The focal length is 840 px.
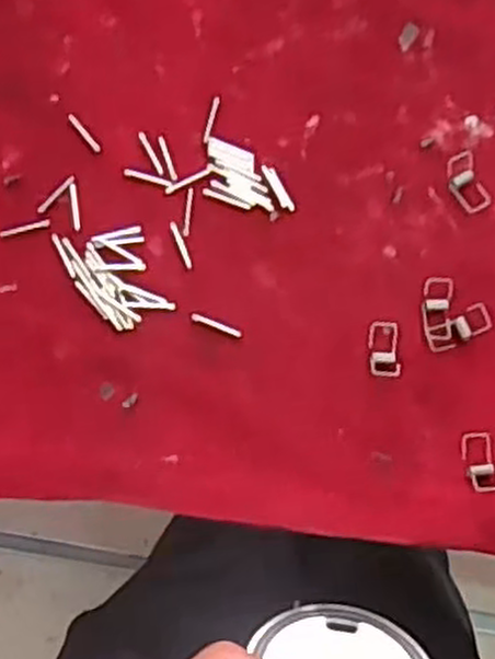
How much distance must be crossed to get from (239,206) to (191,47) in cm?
7.5

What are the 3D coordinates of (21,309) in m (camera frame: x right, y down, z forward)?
(-0.090, -0.008, 0.334)

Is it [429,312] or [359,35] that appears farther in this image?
[359,35]

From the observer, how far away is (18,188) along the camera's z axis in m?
0.351

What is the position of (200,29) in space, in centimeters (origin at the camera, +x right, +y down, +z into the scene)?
(-2.2, -12.4, 38.6)

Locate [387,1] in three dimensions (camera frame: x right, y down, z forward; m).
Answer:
(0.056, -0.135, 0.399)

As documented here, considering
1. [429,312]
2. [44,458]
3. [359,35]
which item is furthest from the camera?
[359,35]

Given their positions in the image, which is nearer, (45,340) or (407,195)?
(45,340)

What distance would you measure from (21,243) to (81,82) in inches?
2.98

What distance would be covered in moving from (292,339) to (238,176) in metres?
0.073

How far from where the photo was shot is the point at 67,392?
1.064ft

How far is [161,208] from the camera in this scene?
35.4 cm

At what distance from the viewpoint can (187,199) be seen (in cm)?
35.7

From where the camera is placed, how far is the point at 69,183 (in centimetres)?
35.4

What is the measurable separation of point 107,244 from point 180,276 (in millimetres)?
32

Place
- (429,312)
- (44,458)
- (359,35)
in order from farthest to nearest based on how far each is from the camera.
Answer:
(359,35), (429,312), (44,458)

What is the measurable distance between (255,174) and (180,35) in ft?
0.233

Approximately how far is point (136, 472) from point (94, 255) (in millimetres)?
90

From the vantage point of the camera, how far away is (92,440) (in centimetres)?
31.9

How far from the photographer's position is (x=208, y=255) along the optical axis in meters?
0.349

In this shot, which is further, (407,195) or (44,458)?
(407,195)

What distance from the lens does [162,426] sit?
322 millimetres

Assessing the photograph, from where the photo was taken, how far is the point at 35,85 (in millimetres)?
369
